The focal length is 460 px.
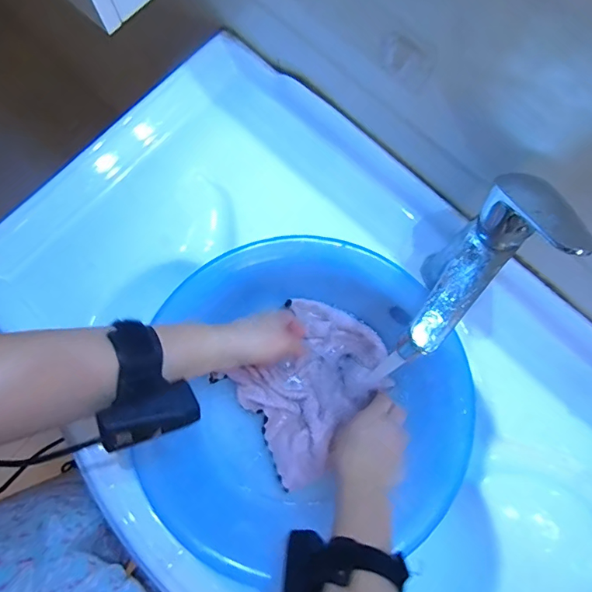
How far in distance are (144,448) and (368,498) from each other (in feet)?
0.801

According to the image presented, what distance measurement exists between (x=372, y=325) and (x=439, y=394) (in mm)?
118

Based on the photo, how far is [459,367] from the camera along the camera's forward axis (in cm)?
50.7

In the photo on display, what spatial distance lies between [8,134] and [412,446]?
1732 mm

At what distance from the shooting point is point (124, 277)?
52.6 cm

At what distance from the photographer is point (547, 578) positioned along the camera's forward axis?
0.472 m

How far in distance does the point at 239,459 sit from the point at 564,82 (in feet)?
1.591

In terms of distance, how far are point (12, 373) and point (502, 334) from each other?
1.515ft

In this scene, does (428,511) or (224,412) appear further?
(224,412)

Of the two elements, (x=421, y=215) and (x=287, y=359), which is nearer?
(x=421, y=215)

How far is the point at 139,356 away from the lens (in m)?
0.362

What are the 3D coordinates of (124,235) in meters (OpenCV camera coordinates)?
(-0.197, -0.069, 0.528)

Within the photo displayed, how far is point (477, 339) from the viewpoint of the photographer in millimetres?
510

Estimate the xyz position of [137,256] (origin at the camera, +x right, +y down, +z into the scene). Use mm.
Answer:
(-182, -45, 528)

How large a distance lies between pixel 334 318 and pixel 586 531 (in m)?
0.350

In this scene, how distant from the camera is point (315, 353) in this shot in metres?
0.578

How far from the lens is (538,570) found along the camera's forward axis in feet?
1.553

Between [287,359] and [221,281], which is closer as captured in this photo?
[221,281]

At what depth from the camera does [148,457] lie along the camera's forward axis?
1.637 ft

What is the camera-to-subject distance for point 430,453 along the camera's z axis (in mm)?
503

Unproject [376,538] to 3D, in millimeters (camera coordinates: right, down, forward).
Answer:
(66, 198, 376)
